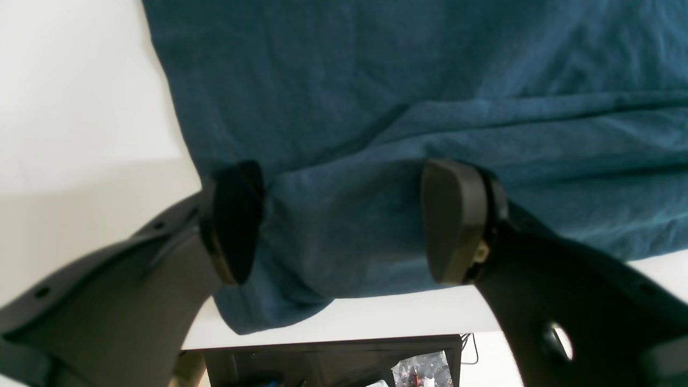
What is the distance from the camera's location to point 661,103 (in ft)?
0.38

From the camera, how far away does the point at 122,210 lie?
146 millimetres

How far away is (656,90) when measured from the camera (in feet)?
0.37

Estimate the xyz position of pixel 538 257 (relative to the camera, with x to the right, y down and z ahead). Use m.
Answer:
(0.043, 0.014, 0.066)

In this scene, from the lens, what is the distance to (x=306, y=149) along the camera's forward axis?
117 mm

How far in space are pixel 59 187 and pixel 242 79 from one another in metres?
0.11

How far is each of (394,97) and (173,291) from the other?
9.7 cm

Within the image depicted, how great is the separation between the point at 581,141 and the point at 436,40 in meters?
0.07

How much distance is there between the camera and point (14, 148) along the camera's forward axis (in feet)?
0.45

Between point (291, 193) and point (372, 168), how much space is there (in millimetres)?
32

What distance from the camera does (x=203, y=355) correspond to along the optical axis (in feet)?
1.66

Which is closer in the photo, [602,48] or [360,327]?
[602,48]

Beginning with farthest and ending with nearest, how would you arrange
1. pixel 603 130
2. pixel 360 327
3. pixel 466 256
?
pixel 360 327
pixel 603 130
pixel 466 256

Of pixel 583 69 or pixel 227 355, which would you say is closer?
pixel 583 69

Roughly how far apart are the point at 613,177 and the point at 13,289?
0.32 metres

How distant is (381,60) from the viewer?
0.12 metres

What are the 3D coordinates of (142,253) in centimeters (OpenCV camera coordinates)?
(-4.6, 1.3, 6.4)

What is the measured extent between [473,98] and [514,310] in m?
0.08

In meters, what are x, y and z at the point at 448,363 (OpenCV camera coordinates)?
(0.169, 0.288, 0.501)

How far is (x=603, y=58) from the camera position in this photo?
108 mm

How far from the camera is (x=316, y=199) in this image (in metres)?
0.11

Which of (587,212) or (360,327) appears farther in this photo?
(360,327)

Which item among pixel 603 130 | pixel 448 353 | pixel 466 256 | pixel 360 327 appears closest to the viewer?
pixel 466 256
